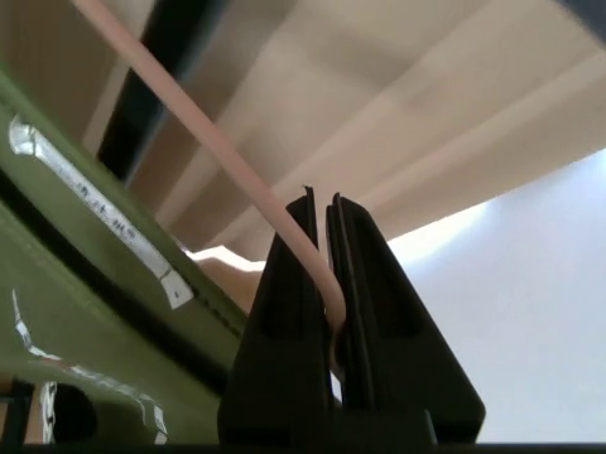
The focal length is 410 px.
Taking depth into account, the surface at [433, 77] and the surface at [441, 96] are 41 mm apart.
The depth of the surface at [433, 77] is 610 mm.
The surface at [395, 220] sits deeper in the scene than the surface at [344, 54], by 426 mm.
